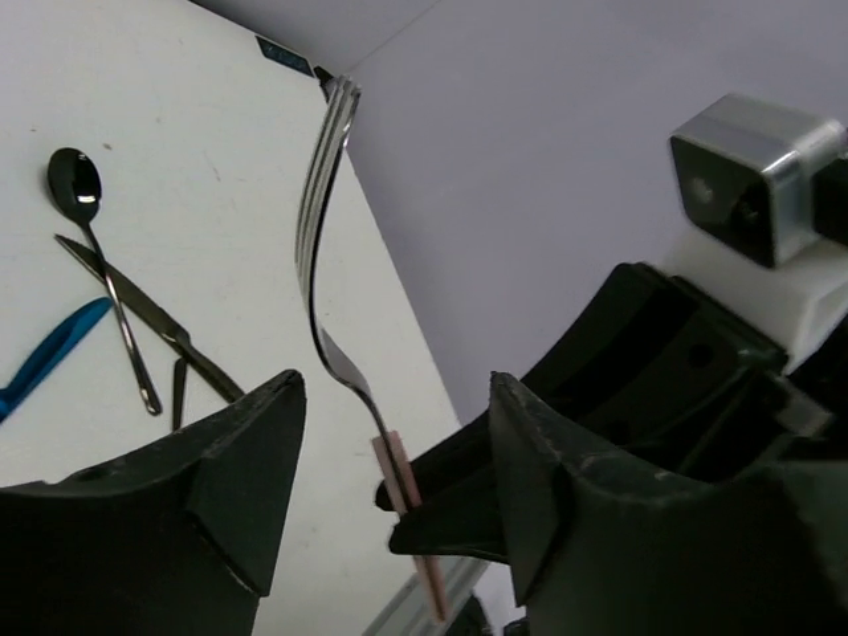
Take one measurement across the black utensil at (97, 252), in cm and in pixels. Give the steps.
True size ≈ 20.6 cm
Opposite edges: (63, 149), (151, 414)
Size in the image = √((151 - 63)² + (414 - 149)²) = 279 px
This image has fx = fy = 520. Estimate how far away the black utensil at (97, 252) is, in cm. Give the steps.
Depth = focal length × true size / size in the image = 520 × 20.6 / 279 = 38.4 cm
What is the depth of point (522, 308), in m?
0.753
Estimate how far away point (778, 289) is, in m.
0.156
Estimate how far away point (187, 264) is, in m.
0.461
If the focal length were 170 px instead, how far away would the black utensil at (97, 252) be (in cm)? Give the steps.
Depth = focal length × true size / size in the image = 170 × 20.6 / 279 = 12.6 cm
